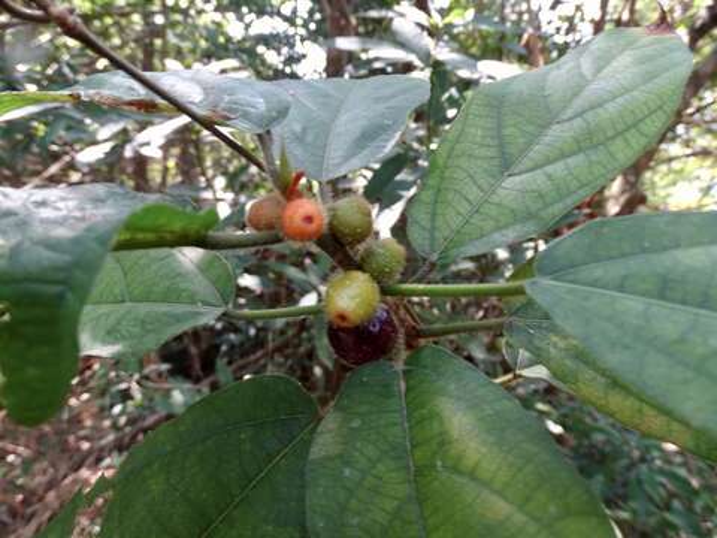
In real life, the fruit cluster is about 4.2cm long.
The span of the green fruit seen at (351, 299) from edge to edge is 1.1cm.
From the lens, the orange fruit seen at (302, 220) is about 20.8cm away.
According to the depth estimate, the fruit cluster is 21.7cm from the camera.
